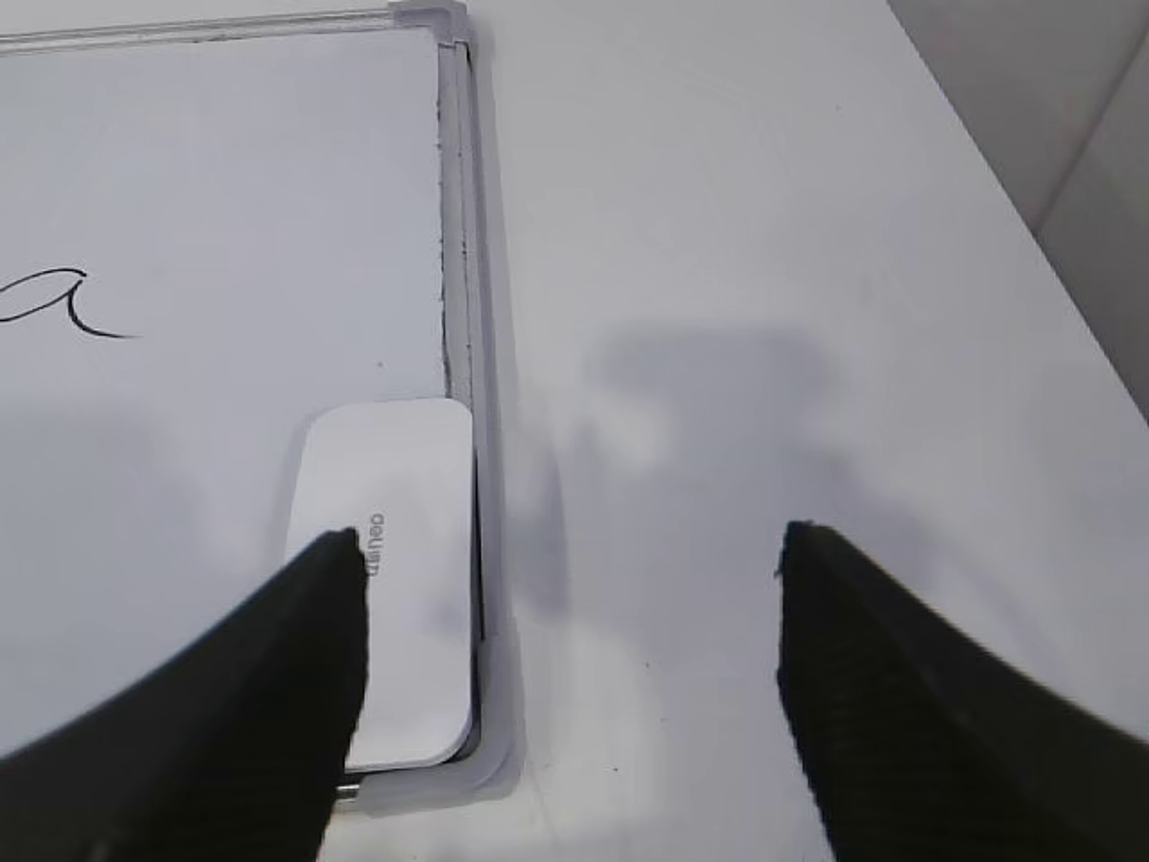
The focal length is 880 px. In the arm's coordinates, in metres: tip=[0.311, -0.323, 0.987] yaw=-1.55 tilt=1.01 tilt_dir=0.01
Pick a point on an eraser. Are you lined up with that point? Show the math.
Eraser: pixel (394, 579)
Where the gripper would land if it went straight down: (556, 812)
Error right in the image: about -0.052 m
Error up in the image: about 0.063 m
Image right, in the arm's axes = (cos(yaw), sin(yaw)) = (cos(-1.55), sin(-1.55)) = (0.021, -1.000)
Image up, in the arm's axes = (-sin(yaw), cos(yaw)) = (1.000, 0.021)
Move = error right * image right + error up * image up = -0.052 * (0.021, -1.000) + 0.063 * (1.000, 0.021) = (0.062, 0.053) m
Goal = tip + move = (0.311, -0.323) + (0.062, 0.053) = (0.373, -0.270) m
Length of the move = sqrt(0.062^2 + 0.053^2) = 0.082 m
Lined up (within 0.02 m)? 0.082 >= 0.02, so no
